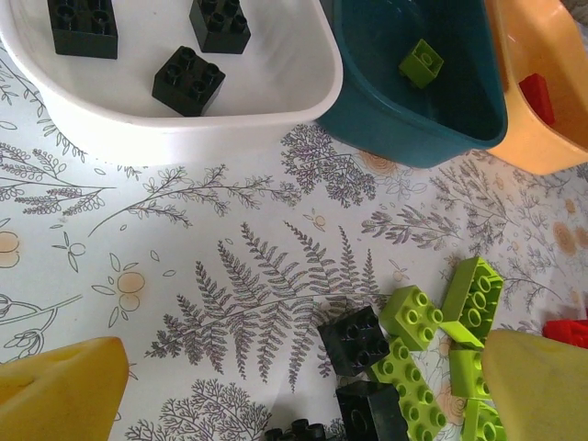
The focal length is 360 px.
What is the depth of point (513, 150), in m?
0.35
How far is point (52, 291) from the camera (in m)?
0.17
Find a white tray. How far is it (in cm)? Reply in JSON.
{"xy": [285, 82], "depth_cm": 25.3}
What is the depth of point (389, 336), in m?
0.24
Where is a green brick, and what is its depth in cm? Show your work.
Pixel: (409, 316)
Edge pixels: (389, 300), (433, 333)
Apparent size = sqrt((433 - 389)**2 + (333 - 300)**2) = 55 px
True size ~ 3.5 cm
Depth = focal length * true size / apparent size = 360 * 3.5 / 55 = 22.9 cm
